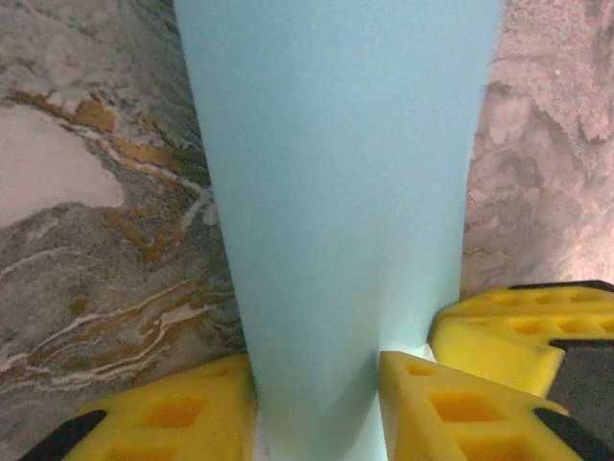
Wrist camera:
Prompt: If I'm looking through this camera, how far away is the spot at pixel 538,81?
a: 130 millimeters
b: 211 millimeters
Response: a

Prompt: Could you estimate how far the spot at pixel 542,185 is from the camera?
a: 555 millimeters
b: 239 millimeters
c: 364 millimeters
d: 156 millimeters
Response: d

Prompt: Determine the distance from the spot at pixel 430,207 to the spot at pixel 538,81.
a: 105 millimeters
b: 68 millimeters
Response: b

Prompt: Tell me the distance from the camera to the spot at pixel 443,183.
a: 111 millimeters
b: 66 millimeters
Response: a

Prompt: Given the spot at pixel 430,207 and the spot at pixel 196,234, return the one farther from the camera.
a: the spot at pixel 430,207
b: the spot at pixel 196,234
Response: a

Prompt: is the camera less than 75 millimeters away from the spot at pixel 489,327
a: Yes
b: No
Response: b

